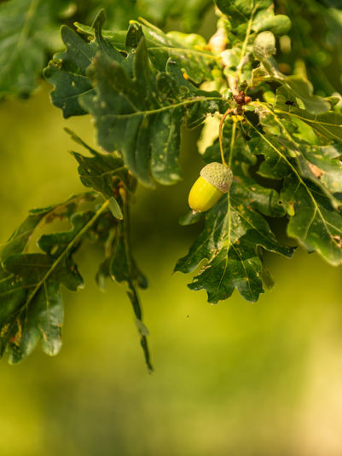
distance from the acorn cap at x=217, y=176 to the lobed leaf at x=234, y=243 is roughly 0.037m
distance from the yellow-green acorn at x=210, y=187 to the acorn stem at x=221, y=133 is roughly 0.040m
distance from the green oak leaf at x=125, y=269 to the leaf stem at x=66, y=252 is roughly 0.034m
